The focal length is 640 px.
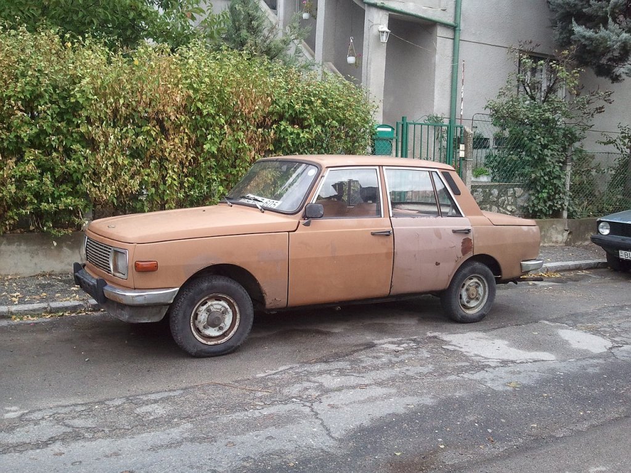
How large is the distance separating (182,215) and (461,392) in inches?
117

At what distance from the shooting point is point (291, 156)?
267 inches

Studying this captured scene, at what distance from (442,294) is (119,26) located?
7779 millimetres

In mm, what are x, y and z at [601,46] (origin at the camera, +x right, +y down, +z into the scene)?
(5873, -3900, 13211)

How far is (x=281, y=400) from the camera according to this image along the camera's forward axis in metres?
4.77

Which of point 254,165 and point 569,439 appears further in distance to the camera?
point 254,165

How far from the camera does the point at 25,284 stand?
7914 mm

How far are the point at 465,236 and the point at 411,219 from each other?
2.25ft

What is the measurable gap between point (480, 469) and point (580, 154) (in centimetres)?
1054

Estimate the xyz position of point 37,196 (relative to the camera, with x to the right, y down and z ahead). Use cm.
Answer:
(-354, -51, 819)

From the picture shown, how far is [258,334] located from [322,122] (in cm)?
426

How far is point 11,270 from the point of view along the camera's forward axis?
27.0ft

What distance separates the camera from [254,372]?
5.36 m

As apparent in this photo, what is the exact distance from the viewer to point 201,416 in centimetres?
445

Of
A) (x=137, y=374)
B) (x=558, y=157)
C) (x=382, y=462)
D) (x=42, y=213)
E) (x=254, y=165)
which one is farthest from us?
(x=558, y=157)

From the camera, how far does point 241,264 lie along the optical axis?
561cm

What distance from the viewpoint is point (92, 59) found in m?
8.13

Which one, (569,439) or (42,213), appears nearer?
(569,439)

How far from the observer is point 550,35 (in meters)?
15.8

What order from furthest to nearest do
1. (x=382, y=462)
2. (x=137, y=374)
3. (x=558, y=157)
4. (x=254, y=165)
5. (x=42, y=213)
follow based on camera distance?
(x=558, y=157) → (x=42, y=213) → (x=254, y=165) → (x=137, y=374) → (x=382, y=462)

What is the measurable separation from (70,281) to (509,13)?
39.3 ft

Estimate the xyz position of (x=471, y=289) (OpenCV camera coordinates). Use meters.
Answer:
(1.71, 0.58, 7.08)

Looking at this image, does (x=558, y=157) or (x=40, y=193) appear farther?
(x=558, y=157)
